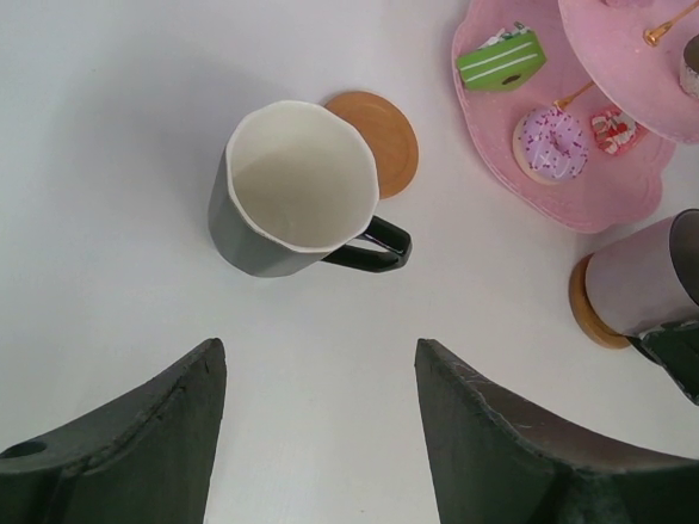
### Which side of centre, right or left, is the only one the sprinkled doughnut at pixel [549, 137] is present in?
Right.

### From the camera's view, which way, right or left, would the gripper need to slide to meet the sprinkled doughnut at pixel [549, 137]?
Right.

